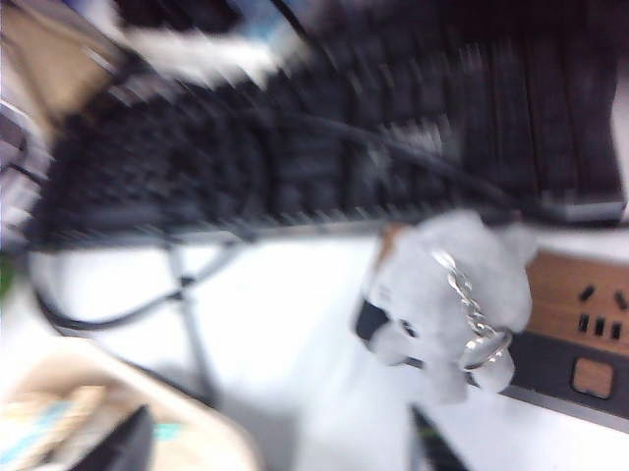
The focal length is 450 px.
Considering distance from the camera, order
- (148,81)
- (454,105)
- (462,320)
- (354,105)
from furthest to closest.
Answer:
(148,81), (354,105), (454,105), (462,320)

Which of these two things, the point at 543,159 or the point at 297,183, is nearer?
the point at 543,159

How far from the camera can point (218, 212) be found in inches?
11.79

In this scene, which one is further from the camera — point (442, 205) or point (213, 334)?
point (213, 334)

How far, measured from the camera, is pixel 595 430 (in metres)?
0.21

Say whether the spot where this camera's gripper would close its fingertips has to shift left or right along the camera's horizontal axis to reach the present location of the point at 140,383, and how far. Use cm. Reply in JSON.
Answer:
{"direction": "left", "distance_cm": 8.8}

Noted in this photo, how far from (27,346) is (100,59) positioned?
264 mm

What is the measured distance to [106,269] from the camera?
0.36 meters

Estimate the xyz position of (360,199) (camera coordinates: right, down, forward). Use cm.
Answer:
(2.4, -2.1, 27.1)

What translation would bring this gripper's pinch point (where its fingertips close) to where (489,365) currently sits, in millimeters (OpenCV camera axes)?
(80, 18, 93)

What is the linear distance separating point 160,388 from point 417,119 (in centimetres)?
21.1

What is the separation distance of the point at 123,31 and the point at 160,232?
24.3 centimetres

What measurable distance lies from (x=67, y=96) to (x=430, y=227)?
0.38 metres

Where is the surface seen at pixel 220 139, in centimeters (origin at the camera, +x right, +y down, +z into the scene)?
(-7.2, -6.8, 32.3)

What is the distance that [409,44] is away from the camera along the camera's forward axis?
0.968 ft

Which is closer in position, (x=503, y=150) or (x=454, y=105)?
(x=503, y=150)

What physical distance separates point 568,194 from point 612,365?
0.278 ft

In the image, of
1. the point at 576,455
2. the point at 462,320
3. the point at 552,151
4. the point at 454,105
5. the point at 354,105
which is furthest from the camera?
the point at 354,105

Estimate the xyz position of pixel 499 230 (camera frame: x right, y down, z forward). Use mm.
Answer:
(97, -2, 242)

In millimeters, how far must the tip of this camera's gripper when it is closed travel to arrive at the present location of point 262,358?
189

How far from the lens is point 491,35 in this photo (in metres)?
0.28

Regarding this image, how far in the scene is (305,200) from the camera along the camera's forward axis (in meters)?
0.28

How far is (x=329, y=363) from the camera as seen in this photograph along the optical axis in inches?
10.38

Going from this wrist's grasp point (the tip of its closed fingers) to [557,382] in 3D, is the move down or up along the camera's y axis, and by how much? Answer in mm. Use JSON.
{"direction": "down", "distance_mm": 27}

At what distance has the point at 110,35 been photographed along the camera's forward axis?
0.43 metres

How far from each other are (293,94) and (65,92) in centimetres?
24.4

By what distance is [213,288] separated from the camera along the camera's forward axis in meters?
0.32
